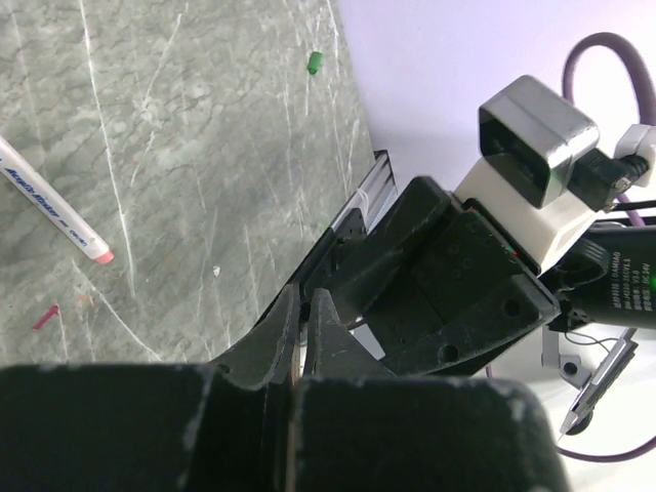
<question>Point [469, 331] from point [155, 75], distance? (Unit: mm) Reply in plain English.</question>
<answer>A string stretched from point [469, 331] to point [155, 75] would measure 277 mm.</answer>
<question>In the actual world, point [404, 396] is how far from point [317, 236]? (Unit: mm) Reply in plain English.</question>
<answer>The distance from point [404, 396] to point [317, 236] is 472 mm.</answer>
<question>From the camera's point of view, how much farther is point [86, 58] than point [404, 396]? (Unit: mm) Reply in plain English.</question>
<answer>The extra depth of point [86, 58] over point [404, 396] is 215 mm.</answer>
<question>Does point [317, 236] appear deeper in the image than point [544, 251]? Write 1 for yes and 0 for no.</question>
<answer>1</answer>
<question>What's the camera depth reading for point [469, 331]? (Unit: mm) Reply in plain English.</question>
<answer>In this image, the depth of point [469, 331] is roughly 173 mm.</answer>
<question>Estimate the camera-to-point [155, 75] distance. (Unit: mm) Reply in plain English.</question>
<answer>Along the camera's viewing axis, point [155, 75] is 293 mm out.</answer>
